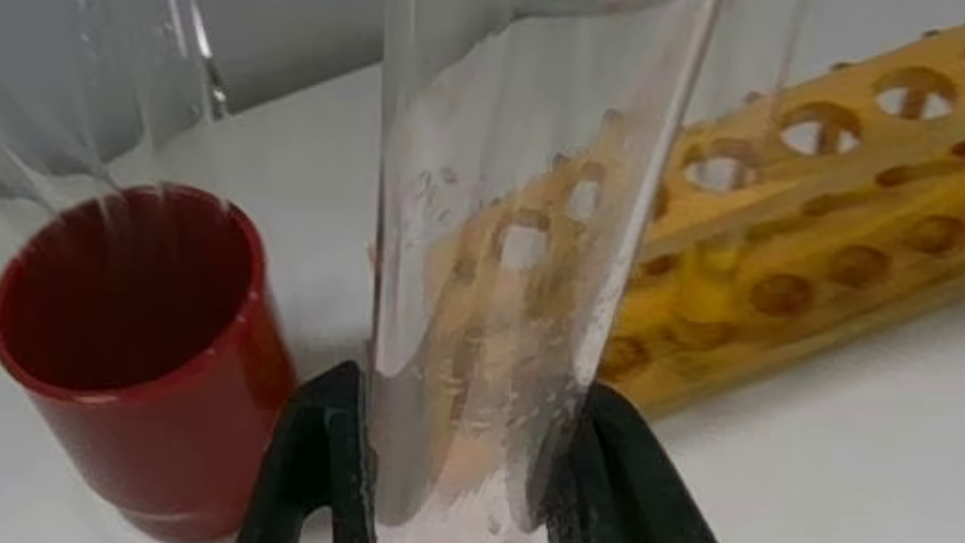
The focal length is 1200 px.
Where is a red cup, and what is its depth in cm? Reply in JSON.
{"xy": [135, 327], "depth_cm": 38.2}
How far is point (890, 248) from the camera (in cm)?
39.5
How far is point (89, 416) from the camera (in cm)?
32.6
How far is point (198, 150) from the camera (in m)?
0.50
